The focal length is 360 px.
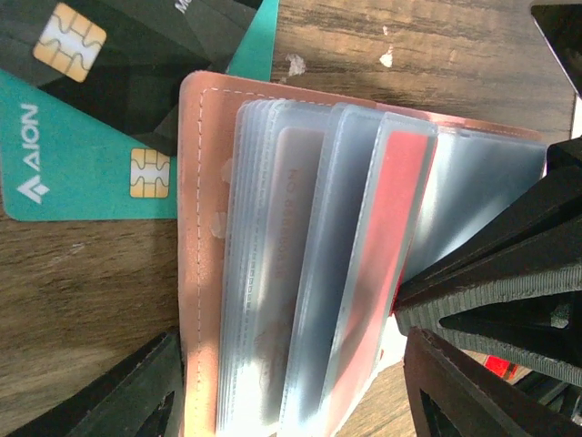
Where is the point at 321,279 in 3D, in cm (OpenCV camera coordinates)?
(0.7, 1.4, 8.7)

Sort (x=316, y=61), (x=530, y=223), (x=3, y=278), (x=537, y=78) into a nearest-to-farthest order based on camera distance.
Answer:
(x=3, y=278)
(x=316, y=61)
(x=530, y=223)
(x=537, y=78)

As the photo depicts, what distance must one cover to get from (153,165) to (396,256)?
73 mm

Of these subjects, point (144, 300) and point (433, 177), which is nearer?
point (144, 300)

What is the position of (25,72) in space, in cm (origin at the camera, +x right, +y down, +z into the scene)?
(-4.8, -2.7, 6.3)

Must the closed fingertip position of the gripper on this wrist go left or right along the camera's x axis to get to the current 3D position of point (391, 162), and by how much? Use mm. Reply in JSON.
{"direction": "right", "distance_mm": 23}

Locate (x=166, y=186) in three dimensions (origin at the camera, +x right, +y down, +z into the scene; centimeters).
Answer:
(-3.0, -0.8, 8.3)

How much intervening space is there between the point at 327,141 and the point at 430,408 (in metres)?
0.065

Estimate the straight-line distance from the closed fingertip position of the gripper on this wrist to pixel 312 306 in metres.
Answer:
0.015

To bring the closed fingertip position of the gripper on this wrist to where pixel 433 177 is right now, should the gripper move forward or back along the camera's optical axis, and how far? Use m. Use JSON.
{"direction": "forward", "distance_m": 0.026}

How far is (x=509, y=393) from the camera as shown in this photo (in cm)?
5.9

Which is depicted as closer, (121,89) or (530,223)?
(121,89)

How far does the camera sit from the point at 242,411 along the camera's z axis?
9.9 centimetres

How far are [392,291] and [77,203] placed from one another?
3.62 inches

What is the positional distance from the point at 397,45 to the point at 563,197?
0.073 metres

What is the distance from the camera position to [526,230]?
116 millimetres

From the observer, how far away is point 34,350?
0.078 metres

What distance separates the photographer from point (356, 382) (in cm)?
11.5

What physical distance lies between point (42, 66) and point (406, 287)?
124 mm

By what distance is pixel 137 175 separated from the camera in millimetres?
79

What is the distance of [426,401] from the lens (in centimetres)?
8.2

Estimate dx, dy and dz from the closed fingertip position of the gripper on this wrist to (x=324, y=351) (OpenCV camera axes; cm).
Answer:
(0.7, 0.1, 0.1)

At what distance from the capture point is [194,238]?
3.33 inches

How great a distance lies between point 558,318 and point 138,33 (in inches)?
6.32

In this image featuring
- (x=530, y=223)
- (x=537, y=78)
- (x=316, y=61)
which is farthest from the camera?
(x=537, y=78)

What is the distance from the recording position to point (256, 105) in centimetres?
7.6

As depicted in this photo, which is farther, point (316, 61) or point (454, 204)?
point (454, 204)
